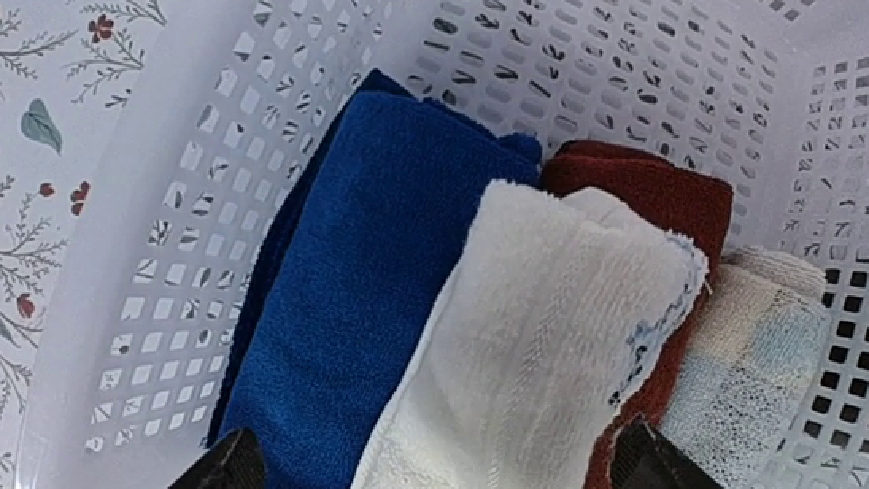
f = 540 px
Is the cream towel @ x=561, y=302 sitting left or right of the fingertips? Right.
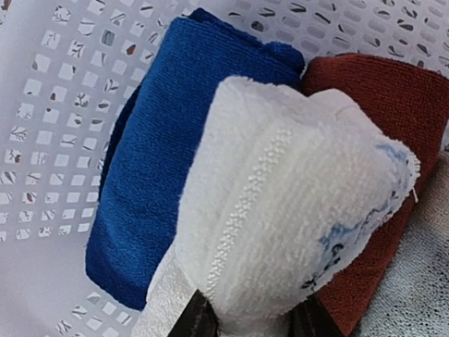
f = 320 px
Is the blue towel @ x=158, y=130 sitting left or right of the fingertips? Left.
